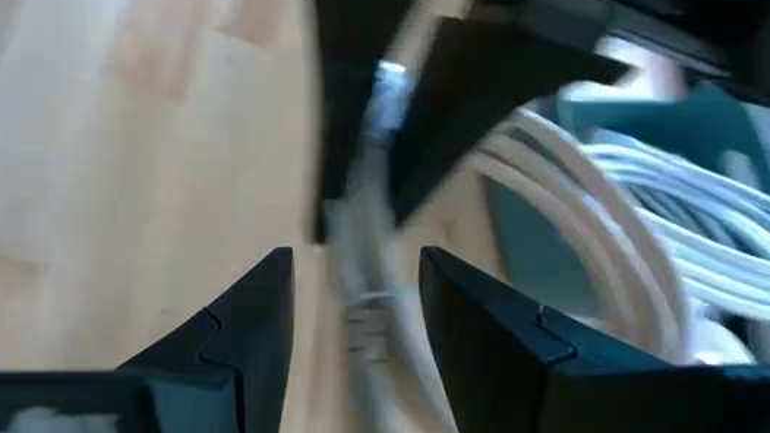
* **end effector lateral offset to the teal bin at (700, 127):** 10 in to the right
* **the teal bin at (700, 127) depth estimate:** 14 in
